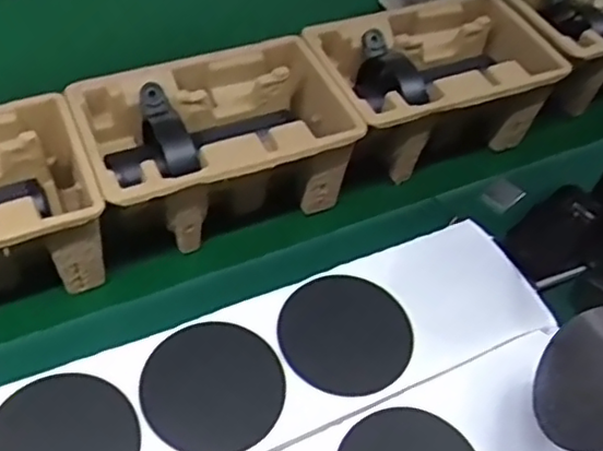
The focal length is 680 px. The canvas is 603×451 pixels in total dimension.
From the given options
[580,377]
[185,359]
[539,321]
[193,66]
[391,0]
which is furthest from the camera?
[391,0]

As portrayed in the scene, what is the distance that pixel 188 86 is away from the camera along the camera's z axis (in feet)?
2.034

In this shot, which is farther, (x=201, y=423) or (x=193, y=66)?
(x=193, y=66)

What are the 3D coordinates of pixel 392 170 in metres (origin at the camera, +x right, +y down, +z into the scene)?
(0.089, -0.053, 0.670)

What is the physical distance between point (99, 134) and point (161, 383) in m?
0.262

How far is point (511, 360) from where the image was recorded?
0.487 meters

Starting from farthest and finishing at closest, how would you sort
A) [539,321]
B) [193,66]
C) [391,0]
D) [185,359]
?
1. [391,0]
2. [193,66]
3. [539,321]
4. [185,359]

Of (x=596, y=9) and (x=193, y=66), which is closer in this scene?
(x=193, y=66)

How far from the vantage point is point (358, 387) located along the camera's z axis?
18.06 inches

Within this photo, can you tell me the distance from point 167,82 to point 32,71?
38.5cm

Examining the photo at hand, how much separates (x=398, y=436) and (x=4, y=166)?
372 mm

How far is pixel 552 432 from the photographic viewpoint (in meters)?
0.398

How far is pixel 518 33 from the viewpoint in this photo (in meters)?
0.690

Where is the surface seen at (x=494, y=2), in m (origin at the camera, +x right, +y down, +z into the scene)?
(0.198, -0.229, 0.714)

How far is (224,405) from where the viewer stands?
446 mm

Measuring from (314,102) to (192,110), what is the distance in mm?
115

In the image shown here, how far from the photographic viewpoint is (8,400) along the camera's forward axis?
425 mm

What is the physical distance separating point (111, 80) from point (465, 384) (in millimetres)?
383

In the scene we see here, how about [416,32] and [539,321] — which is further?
[416,32]

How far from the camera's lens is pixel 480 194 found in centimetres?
67.9

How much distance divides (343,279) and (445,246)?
0.285ft

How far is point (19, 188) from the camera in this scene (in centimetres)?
53.8

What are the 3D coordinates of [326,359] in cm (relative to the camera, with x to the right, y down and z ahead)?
(1.7, 9.1, 46.3)
